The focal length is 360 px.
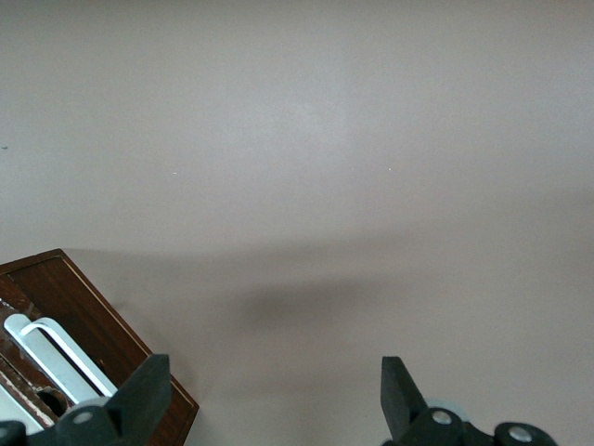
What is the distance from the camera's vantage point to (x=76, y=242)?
0.59 m

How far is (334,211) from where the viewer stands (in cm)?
57.9

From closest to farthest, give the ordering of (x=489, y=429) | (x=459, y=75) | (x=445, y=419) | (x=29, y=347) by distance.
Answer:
(x=445, y=419) < (x=29, y=347) < (x=459, y=75) < (x=489, y=429)

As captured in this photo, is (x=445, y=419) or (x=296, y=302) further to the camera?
(x=296, y=302)

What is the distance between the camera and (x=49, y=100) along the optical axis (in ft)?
1.82

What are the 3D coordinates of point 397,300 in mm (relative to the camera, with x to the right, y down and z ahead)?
(164, 122, 603)

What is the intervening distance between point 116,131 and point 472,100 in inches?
21.89

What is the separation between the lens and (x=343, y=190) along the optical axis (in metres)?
0.57

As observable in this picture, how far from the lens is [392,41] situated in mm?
537

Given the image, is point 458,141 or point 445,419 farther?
point 458,141

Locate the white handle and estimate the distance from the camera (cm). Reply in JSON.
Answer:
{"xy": [53, 351], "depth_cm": 41.7}

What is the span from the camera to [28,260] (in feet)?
1.64

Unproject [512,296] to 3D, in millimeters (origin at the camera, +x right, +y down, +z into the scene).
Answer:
(358, 116, 601)

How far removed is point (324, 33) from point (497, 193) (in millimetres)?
368

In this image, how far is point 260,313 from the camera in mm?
613

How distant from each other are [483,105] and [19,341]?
2.267ft

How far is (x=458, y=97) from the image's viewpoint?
1.805 ft

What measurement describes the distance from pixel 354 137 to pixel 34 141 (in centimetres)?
50.3
